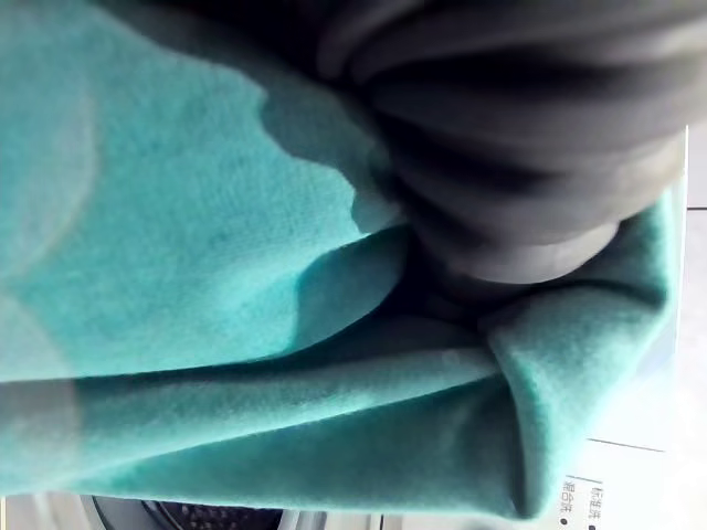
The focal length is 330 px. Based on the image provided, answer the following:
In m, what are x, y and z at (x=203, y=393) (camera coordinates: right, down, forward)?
(-0.031, 0.023, 0.066)

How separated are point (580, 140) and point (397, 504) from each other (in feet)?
0.252

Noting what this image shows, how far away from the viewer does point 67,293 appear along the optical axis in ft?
0.200

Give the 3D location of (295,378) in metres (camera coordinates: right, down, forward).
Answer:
(-0.014, 0.021, 0.069)

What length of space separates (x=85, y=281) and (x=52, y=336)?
12 millimetres

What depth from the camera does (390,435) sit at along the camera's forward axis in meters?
0.072

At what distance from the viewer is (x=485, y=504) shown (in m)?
0.070

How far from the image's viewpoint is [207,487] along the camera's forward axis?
0.238 feet

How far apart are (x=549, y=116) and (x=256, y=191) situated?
0.169 ft

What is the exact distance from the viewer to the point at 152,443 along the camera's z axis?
0.227ft

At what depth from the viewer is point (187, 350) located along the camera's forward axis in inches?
2.53

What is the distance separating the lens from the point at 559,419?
2.55 inches

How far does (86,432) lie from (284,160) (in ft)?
0.225

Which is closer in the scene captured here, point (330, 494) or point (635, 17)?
point (635, 17)

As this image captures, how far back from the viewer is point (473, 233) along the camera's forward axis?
0.219 ft

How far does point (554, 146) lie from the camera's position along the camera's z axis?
5.7cm

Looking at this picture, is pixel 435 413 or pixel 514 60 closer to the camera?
pixel 514 60

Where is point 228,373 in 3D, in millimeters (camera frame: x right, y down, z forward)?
(-27, 20, 68)

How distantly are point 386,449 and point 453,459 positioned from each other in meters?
0.014

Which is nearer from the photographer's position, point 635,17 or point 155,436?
point 635,17

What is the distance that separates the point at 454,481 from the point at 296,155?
0.075m
